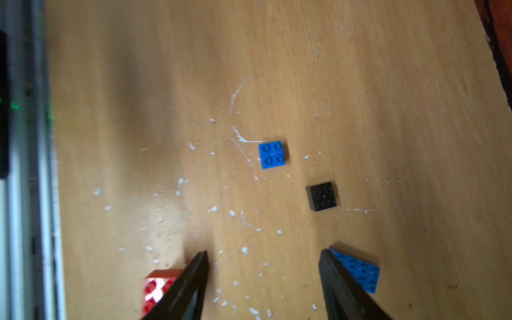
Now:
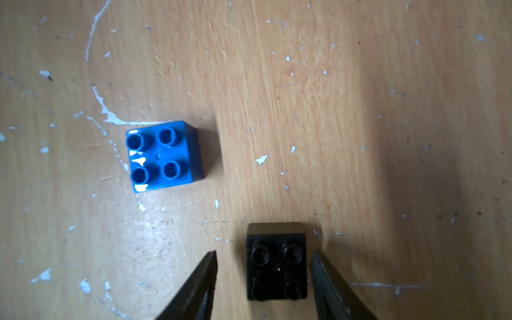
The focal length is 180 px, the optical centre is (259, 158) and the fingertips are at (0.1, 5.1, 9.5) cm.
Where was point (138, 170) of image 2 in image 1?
[266, 159]
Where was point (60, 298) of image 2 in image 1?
[221, 218]
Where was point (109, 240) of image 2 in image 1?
[242, 192]
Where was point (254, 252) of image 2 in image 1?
[315, 191]
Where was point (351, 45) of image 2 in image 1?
[341, 108]
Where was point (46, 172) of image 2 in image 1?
[213, 163]
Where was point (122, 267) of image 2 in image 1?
[248, 203]
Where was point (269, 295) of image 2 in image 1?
[322, 207]
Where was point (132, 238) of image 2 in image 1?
[252, 191]
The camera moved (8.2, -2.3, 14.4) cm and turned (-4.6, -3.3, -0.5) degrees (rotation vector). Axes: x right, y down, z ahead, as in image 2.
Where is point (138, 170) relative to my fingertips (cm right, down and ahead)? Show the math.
Match in image 1: (266, 159)
Lens distortion: small
Corrected for the turn = (266, 159) rotated by (4.6, 3.3, 0.5) degrees = (277, 145)
Disparity in x = 277 − 138 = 139 px
Pixels from centre = 277 − 259 = 18 px
Depth = (focal length × move right − pixels from centre × move ahead) ÷ disparity = (180 × 8.2 − 18 × 14.4) ÷ 139 = (1476 − 259.2) ÷ 139 = 1216.8 ÷ 139 = 8.8 cm
Right of the camera = (x − centre x) × depth ÷ focal length = (138 − 259) × 8.8 ÷ 180 = -5.9 cm
Down from the camera = (y − centre y) × depth ÷ focal length = (170 − 158) × 8.8 ÷ 180 = 0.6 cm
From the fingertips = (right, down, depth) − fingertips = (-5.9, 0.6, 8.8) − (0.1, 5.1, 9.5) = (-6.0, -4.5, -0.7) cm
If I closed now, would that point be between the fingertips? no
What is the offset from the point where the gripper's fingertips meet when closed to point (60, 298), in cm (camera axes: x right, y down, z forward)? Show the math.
Match in image 1: (221, 218)
Lens distortion: small
Corrected for the turn = (221, 218) rotated by (4.6, 3.3, 0.5) degrees = (232, 202)
Disparity in x = 232 − 60 = 172 px
Pixels from centre = 232 − 259 = -27 px
Depth = (focal length × move right − pixels from centre × move ahead) ÷ disparity = (180 × 8.2 − (-27) × 14.4) ÷ 172 = (1476 − (-388.8)) ÷ 172 = 1864.8 ÷ 172 = 10.8 cm
Right of the camera ≈ -12.0 cm
Down from the camera ≈ 7.8 cm
From the fingertips = (right, down, depth) − fingertips = (-12.0, 7.8, 10.8) − (0.1, 5.1, 9.5) = (-12.1, 2.7, 1.3) cm
If I closed now, would that point be between the fingertips? no
